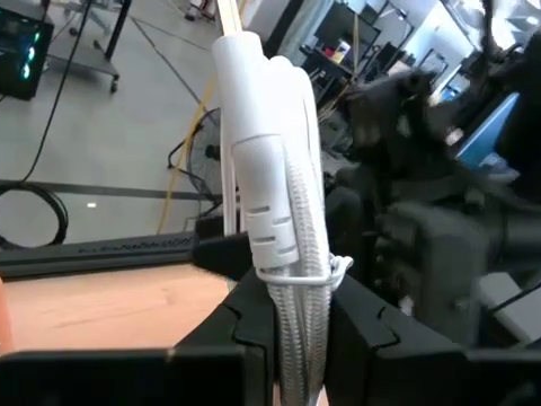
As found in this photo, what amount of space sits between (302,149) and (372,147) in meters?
0.11

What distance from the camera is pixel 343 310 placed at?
72 mm

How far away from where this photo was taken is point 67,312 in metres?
0.38

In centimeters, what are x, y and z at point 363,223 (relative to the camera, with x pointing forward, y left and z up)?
(15.4, -3.9, -0.9)

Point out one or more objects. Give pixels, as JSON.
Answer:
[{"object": "bundled braided strands", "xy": [287, 310]}]

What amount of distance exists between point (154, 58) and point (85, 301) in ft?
13.33

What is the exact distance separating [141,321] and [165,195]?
5.948 feet

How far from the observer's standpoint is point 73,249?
0.43 m

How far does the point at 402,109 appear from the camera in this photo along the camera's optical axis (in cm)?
17.1

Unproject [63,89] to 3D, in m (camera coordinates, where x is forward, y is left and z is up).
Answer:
(2.411, 1.404, 0.769)

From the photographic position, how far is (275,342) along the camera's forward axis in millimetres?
71

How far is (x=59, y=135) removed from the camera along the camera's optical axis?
79.60 inches

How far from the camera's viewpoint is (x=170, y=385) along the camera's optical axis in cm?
3.5

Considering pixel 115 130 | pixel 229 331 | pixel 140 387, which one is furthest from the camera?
pixel 115 130

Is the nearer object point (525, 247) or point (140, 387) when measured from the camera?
point (140, 387)

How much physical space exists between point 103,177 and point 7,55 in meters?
0.84

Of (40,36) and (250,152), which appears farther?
(40,36)

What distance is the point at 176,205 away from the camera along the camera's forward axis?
2151 mm
